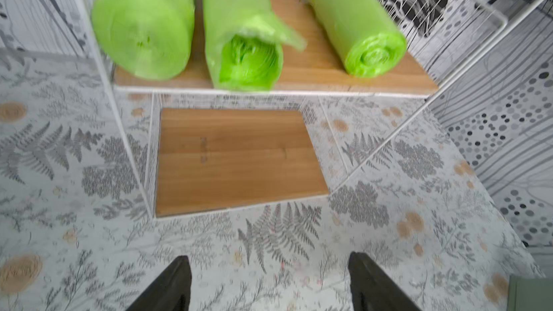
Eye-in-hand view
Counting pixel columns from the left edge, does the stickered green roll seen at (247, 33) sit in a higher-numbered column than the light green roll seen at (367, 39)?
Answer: no
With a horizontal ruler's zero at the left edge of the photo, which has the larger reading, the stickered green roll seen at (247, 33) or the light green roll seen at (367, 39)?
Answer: the light green roll
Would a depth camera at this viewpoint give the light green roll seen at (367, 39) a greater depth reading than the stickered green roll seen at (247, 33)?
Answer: yes
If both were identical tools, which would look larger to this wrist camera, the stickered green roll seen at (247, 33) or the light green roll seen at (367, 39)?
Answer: the stickered green roll
